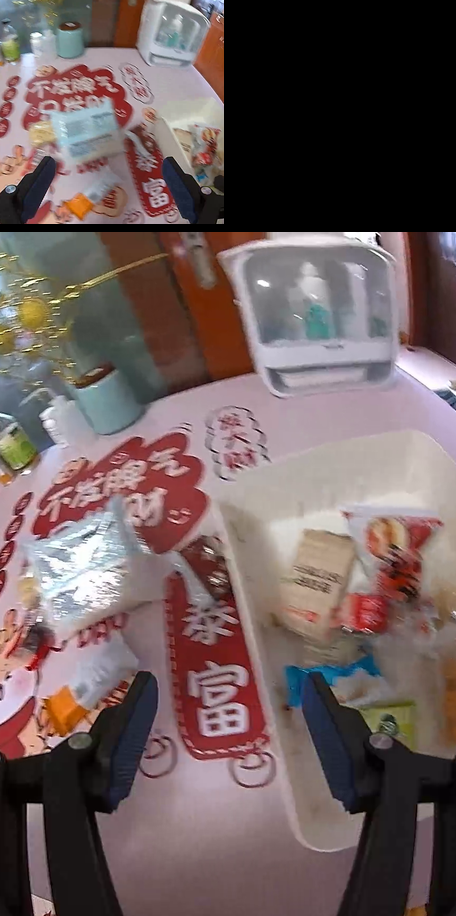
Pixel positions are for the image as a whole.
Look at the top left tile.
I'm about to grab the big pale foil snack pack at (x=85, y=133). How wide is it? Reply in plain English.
For the big pale foil snack pack at (x=85, y=133), the width is 141 millimetres.

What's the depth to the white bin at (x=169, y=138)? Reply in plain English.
The white bin at (x=169, y=138) is at a depth of 316 millimetres.

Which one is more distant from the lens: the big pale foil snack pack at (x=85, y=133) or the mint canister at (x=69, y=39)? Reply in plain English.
Depth comparison of the big pale foil snack pack at (x=85, y=133) and the mint canister at (x=69, y=39): the farther is the mint canister.

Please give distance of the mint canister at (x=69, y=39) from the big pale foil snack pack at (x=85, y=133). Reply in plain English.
The segment joining the mint canister at (x=69, y=39) and the big pale foil snack pack at (x=85, y=133) has a length of 387 millimetres.

